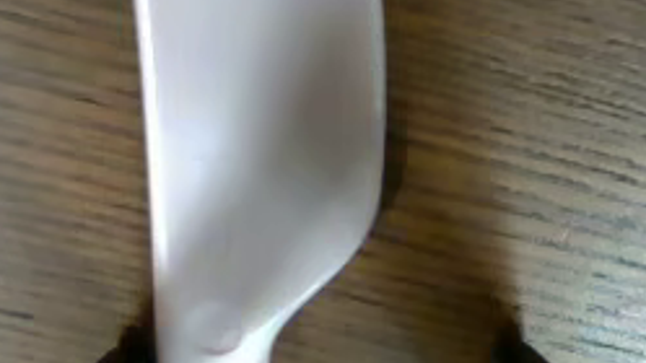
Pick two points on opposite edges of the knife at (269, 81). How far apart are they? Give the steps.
Physical size: about 2.3 cm
Edges: (144, 90), (384, 74)
Size in the image = sqrt((384 - 144)^2 + (90 - 74)^2) = 241 px
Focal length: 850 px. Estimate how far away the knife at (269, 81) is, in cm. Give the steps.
Distance from the camera = focal length * physical size / size in the image = 850 * 2.3 / 241 = 8.1 cm
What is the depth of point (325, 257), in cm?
8.7
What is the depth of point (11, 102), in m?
0.083
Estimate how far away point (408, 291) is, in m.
0.093
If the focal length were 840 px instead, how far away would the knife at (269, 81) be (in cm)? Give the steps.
Distance from the camera = focal length * physical size / size in the image = 840 * 2.3 / 241 = 8.0 cm
